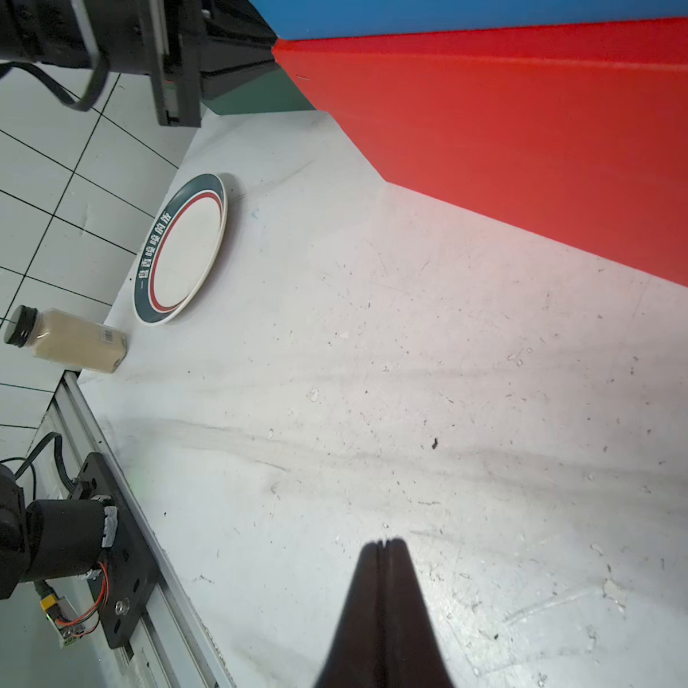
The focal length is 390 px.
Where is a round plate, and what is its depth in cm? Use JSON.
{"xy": [182, 251], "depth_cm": 47.1}
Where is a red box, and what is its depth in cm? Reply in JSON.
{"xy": [593, 136], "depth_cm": 12.7}
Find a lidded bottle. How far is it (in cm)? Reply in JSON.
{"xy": [66, 342], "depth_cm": 44.2}
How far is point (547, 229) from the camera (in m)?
0.211
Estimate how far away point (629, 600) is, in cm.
15.6
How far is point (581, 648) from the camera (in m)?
0.160
